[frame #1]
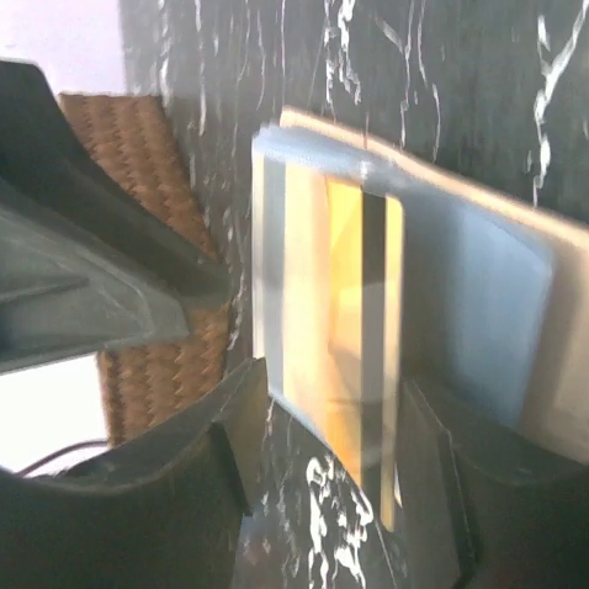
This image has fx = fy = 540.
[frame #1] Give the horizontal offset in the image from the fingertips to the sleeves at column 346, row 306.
right by 0.4 inches
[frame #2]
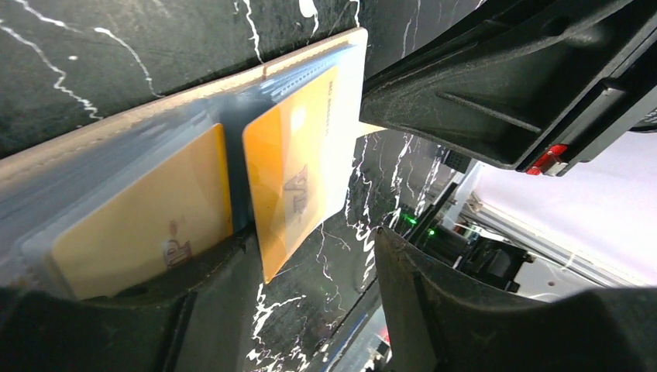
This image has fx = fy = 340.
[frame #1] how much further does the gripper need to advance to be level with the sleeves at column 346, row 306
0.3 inches
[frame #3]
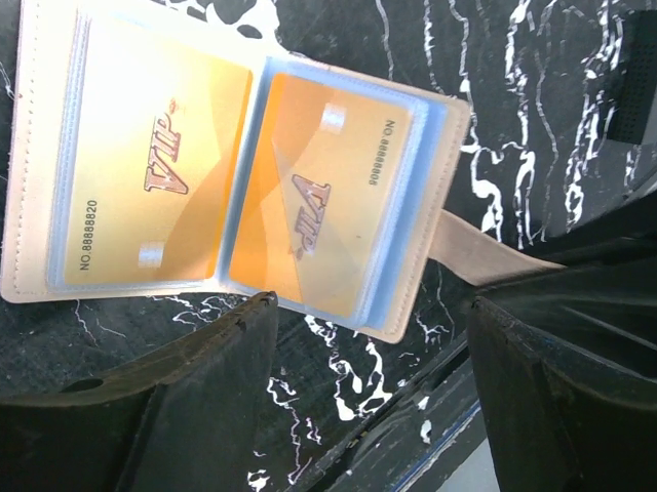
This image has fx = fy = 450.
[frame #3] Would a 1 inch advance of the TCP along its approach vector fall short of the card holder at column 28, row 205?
no
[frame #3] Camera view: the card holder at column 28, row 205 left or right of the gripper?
left
